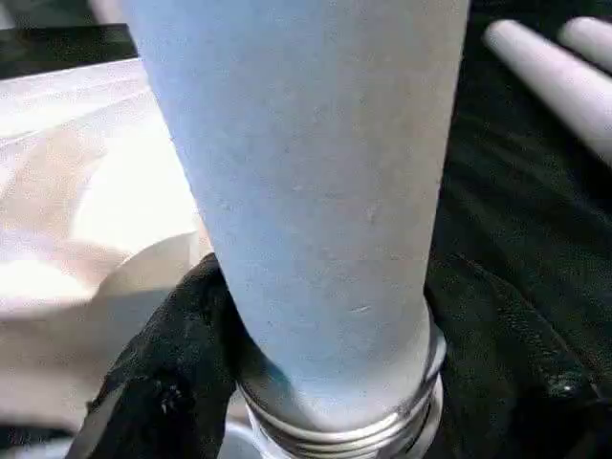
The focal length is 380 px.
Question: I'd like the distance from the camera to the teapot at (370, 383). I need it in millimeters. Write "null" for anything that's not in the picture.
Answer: null

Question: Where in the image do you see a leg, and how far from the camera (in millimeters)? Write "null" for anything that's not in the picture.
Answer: (306, 183), 50 millimetres

